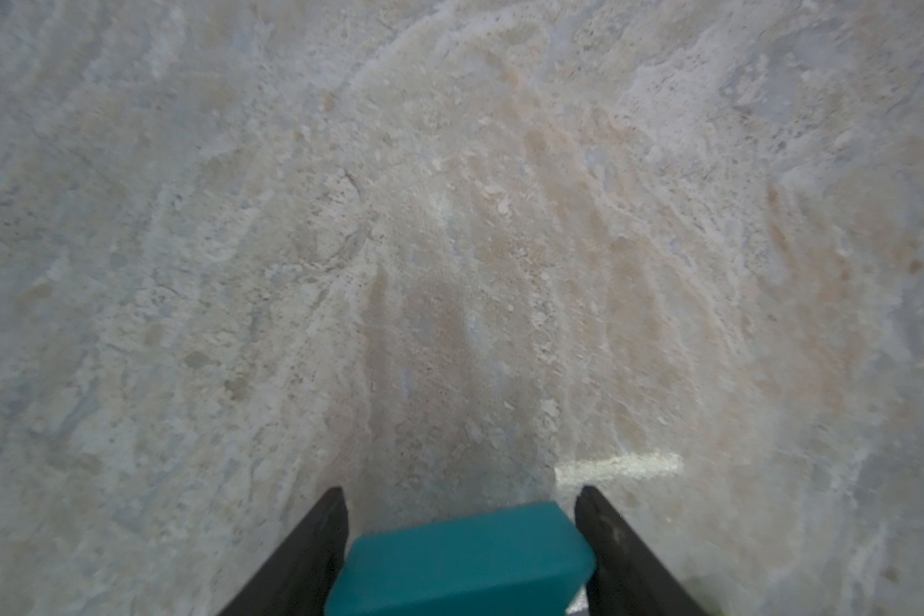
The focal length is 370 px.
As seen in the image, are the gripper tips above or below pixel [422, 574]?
In the image, the gripper tips are above pixel [422, 574].
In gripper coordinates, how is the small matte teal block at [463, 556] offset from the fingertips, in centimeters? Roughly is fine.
0 centimeters right, 0 centimeters down and 1 centimeter back, relative to the hand.
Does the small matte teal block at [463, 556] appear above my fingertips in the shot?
No.
